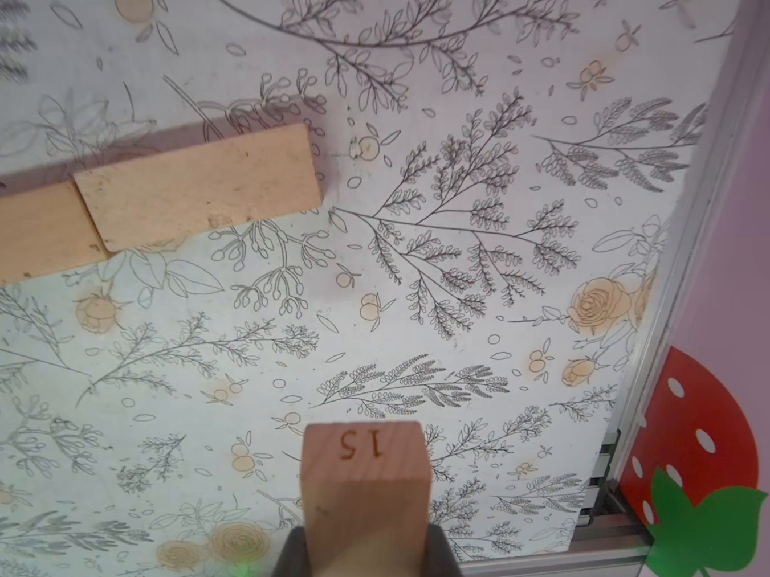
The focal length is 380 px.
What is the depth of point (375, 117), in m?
0.16
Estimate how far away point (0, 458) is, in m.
0.21
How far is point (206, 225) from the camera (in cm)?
15.7
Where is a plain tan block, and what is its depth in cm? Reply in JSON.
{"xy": [234, 181], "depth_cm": 15.1}
